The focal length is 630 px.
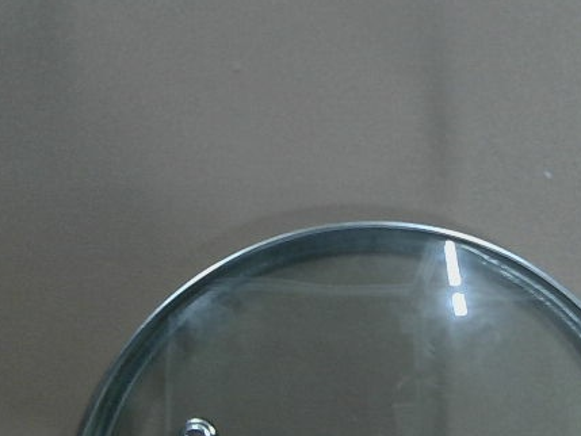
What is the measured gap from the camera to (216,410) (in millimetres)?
186

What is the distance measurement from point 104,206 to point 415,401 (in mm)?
108

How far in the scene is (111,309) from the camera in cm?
19.0

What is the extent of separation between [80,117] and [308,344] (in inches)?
3.71

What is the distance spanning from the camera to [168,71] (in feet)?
0.620

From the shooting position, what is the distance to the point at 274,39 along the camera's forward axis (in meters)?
0.187

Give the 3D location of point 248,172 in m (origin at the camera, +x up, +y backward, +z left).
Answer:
(0.013, -0.187, 0.012)

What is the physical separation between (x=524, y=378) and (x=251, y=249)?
0.293 feet

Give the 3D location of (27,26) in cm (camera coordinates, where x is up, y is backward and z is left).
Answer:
(5.6, -19.2, 7.6)

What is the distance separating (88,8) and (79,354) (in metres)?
0.101

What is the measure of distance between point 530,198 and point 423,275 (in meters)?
0.039

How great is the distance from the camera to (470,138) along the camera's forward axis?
18.3 centimetres

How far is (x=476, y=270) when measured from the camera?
0.595ft

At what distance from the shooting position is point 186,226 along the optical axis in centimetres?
18.9

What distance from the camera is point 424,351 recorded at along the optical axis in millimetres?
182

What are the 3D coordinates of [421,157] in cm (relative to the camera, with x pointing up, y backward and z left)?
(1.8, -18.4, -3.9)

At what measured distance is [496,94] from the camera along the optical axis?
183 mm
